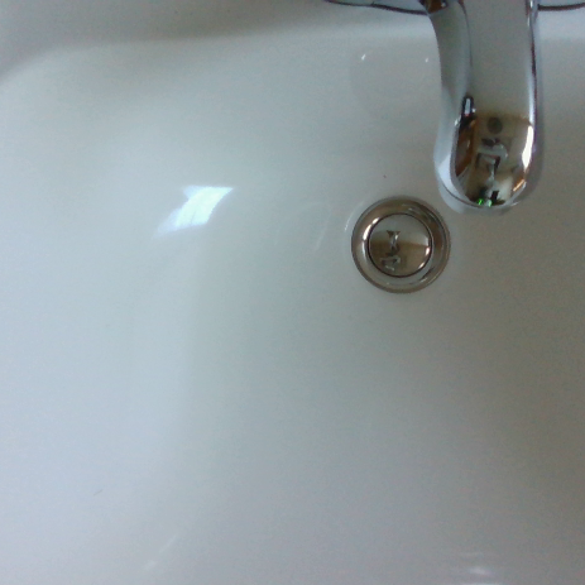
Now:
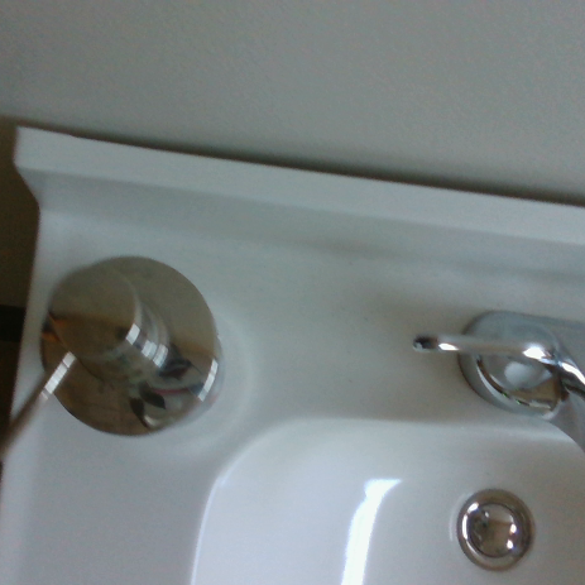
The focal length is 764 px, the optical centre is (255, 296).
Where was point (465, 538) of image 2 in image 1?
[365, 261]
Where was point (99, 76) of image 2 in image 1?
out of view
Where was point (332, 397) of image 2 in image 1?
[98, 16]
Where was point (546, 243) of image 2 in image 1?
out of view
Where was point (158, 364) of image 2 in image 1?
out of view
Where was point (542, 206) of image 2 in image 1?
out of view
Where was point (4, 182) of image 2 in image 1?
out of view
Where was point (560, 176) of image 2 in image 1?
out of view
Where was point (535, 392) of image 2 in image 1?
out of view
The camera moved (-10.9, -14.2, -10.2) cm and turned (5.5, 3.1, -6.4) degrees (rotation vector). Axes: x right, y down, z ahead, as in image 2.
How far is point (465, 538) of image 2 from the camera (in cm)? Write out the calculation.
Match in image 1: (365, 261)
Lens distortion: small
With the camera's turn undone = (365, 261) rotated by (-5.5, -3.1, 6.4) degrees = (322, 344)
Shift in y = 344 - 538 = -194 px
Pixels from centre = 344 - 296 = 48 px
Depth = (focal length · move down - pixels from centre · move ahead) / shift = (764 · (-14.2) - 48 · (-10.2)) / (-194) = (-10848.8 - (-489.6)) / (-194) = -10359.2 / (-194) = 53.4 cm
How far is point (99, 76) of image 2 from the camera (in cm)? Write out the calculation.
Match in image 1: out of view, so can't triangulate
Depth by eye ≈ 32.1 cm
